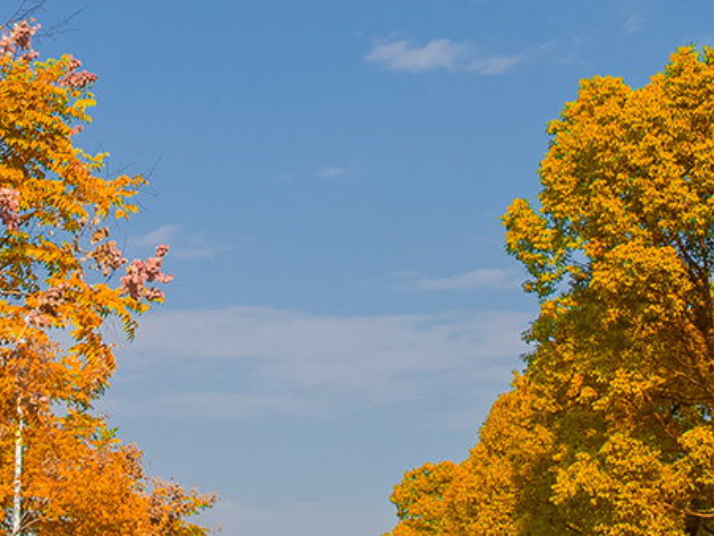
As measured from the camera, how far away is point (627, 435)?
2347 cm

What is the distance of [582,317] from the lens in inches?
963

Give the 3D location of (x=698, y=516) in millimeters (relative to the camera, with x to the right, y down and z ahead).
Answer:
(6464, 4709, 24303)

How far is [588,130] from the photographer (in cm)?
2409

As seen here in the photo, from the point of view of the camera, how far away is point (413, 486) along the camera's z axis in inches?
3097

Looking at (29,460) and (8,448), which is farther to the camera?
(29,460)

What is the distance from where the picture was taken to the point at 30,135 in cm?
1454

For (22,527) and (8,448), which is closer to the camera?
(8,448)

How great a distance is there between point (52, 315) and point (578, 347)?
45.3 ft

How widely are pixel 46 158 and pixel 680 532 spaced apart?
543 inches

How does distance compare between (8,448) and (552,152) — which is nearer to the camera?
(8,448)

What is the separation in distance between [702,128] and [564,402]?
6.30 metres

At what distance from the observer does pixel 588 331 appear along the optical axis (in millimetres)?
24584

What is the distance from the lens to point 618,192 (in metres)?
23.5

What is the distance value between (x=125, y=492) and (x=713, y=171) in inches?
527

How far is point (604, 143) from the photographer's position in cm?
2377

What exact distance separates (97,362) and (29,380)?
2.60 feet

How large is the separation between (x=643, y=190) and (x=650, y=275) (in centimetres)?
166

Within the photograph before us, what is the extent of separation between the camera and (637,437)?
77.7ft

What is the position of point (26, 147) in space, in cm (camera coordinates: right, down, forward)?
(-391, -142, 1448)

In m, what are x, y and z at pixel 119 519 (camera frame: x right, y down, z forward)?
(-4.83, 5.11, 25.04)
